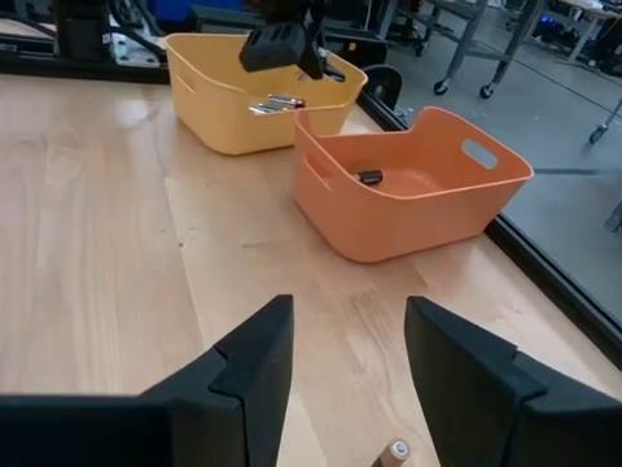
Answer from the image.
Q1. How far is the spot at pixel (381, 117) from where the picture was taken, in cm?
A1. 57.8 cm

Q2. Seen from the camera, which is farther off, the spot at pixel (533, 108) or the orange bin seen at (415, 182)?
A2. the spot at pixel (533, 108)

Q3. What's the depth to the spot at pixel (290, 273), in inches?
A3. 12.8 in

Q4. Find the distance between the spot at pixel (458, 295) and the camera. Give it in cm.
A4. 34.8 cm

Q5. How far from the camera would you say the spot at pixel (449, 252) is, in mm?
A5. 391 mm

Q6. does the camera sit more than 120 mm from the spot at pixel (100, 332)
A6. yep

